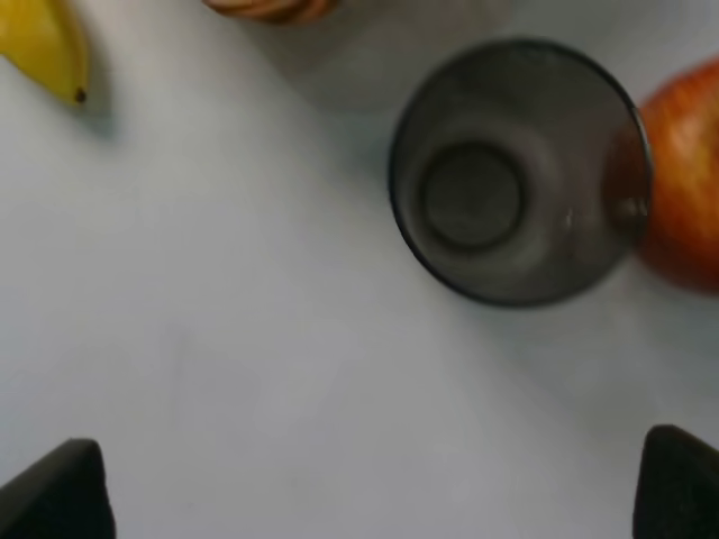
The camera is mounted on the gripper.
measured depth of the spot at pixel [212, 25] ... 27 cm
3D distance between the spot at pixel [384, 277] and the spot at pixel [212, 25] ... 12 cm
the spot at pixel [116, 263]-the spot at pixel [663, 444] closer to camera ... The spot at pixel [663, 444]
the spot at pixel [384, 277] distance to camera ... 27 cm
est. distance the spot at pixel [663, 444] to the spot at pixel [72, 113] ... 25 cm
